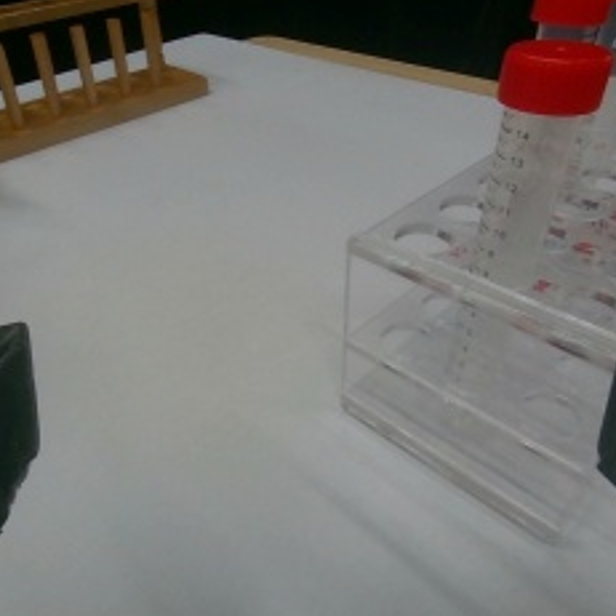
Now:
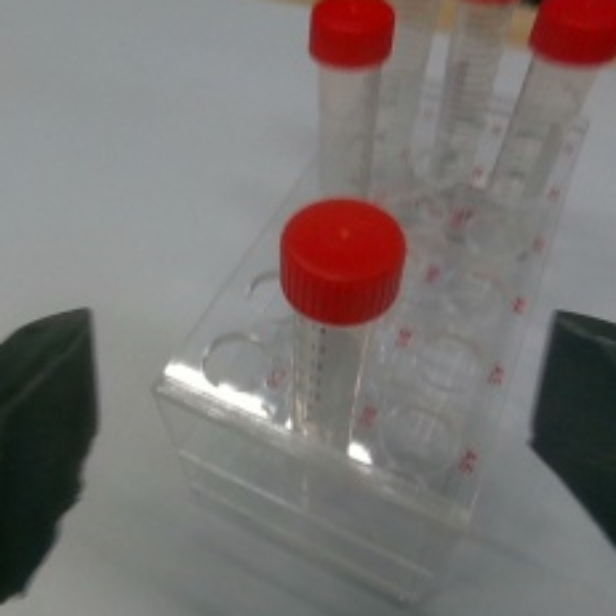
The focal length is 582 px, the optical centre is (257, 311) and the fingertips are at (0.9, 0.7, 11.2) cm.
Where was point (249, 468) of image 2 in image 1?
[410, 354]
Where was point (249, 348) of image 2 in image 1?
[433, 239]
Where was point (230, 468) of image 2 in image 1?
[392, 355]
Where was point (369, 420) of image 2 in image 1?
[543, 288]
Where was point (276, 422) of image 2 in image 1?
[457, 268]
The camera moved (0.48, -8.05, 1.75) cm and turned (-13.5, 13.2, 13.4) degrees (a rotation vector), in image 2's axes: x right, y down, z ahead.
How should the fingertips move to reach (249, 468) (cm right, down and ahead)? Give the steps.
Same point in image 1: (410, 354)
Lens distortion: small
Corrected for the turn = (410, 354) rotated by (13.5, -13.2, -13.4) degrees = (264, 197)
Shift in y = 197 - 468 = -271 px
Pixels from centre = 197 - 311 = -114 px
Depth = (focal length * move down - pixels from centre * move ahead) / shift = (582 * (-8.05) - (-114) * 1.75) / (-271) = (-4685.1 - (-199.5)) / (-271) = -4485.6 / (-271) = 16.6 cm
Right of the camera = (x - centre x) * depth / focal length = (249 - 257) * 16.6 / 582 = -0.2 cm
Down from the camera = (y - centre y) * depth / focal length = (468 - 311) * 16.6 / 582 = 4.5 cm
Offset = (right, down, depth) - fingertips = (-0.2, 4.5, 16.6) - (0.9, 0.7, 11.2) = (-1.1, 3.8, 5.4) cm
Between the fingers? no
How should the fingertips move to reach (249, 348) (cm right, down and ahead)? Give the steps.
Same point in image 1: (433, 239)
Lens distortion: small
Corrected for the turn = (433, 239) rotated by (13.5, -13.2, -13.4) degrees = (263, 74)
Shift in y = 74 - 348 = -274 px
Pixels from centre = 74 - 311 = -237 px
Depth = (focal length * move down - pixels from centre * move ahead) / shift = (582 * (-8.05) - (-237) * 1.75) / (-274) = (-4685.1 - (-414.75)) / (-274) = -4270.35 / (-274) = 15.6 cm
Right of the camera = (x - centre x) * depth / focal length = (249 - 257) * 15.6 / 582 = -0.2 cm
Down from the camera = (y - centre y) * depth / focal length = (348 - 311) * 15.6 / 582 = 1.0 cm
Offset = (right, down, depth) - fingertips = (-0.2, 1.0, 15.6) - (0.9, 0.7, 11.2) = (-1.1, 0.3, 4.4) cm
Between the fingers? no
